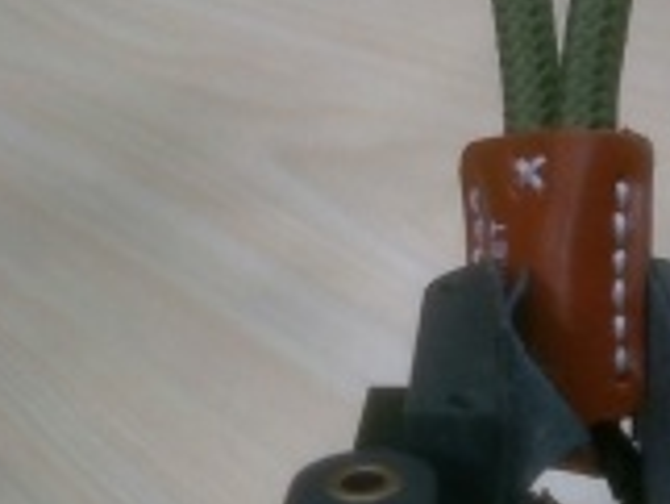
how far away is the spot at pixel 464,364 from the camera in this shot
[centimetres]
Approx. 7.3 centimetres
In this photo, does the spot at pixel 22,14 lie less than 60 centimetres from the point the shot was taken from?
Yes
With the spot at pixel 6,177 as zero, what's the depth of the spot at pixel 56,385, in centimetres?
Approx. -7.1 centimetres
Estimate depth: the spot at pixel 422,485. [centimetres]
Approx. 6.4 centimetres
